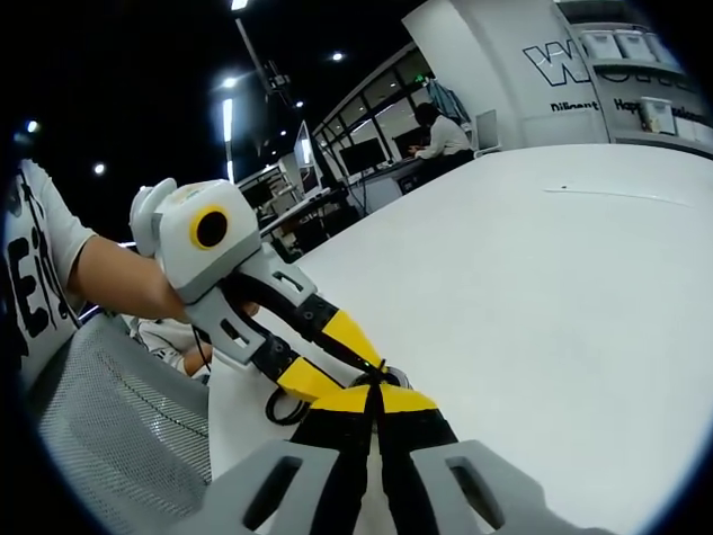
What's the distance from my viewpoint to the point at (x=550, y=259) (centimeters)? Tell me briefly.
Looks like 17.1 centimetres.
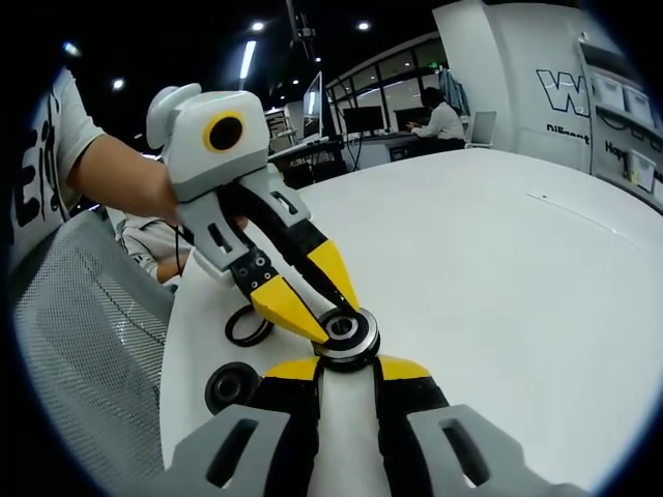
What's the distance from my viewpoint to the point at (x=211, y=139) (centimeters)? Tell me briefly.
Looks like 9.9 centimetres.
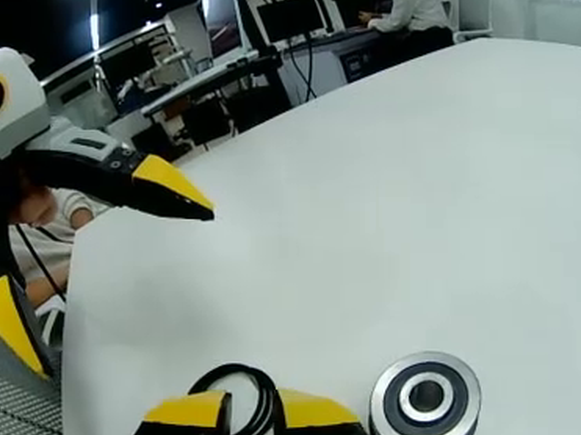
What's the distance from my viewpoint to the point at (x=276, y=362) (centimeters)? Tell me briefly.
Looks like 15.3 centimetres.
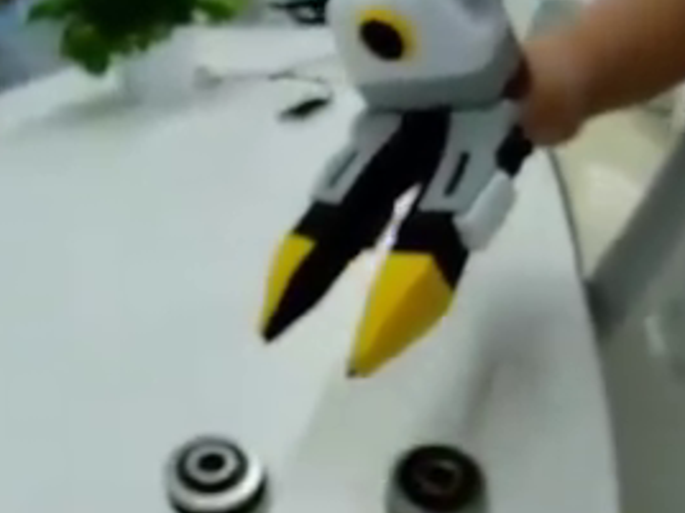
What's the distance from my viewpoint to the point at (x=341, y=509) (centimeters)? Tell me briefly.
Looks like 21.2 centimetres.
